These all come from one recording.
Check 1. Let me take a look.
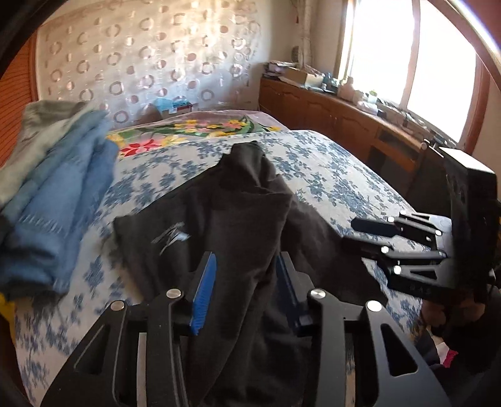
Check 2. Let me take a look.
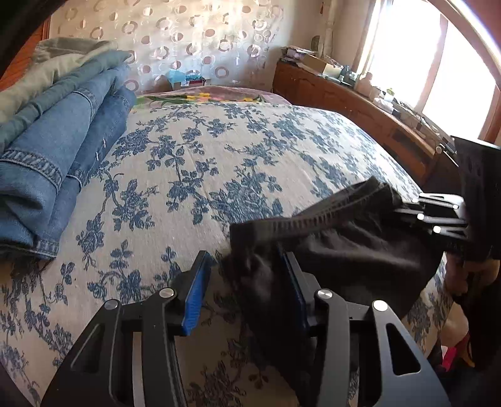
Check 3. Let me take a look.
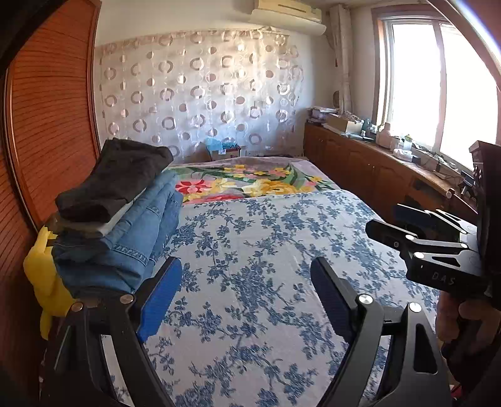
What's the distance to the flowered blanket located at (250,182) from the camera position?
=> The depth is 119.1 cm.
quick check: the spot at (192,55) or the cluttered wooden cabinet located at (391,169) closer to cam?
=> The cluttered wooden cabinet located at (391,169), I think.
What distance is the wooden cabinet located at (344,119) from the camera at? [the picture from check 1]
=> About 123.8 cm.
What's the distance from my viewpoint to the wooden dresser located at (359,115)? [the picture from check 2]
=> 116.0 cm or so.
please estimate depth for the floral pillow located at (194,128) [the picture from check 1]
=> Somewhere near 108.4 cm.
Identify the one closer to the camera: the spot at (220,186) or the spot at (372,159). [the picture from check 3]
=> Should be the spot at (220,186).
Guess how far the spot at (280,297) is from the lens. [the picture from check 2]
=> Roughly 10.6 cm from the viewpoint.
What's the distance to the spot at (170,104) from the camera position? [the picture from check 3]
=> Depth: 166.6 cm.
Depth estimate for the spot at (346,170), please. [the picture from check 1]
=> Approximately 34.1 cm.
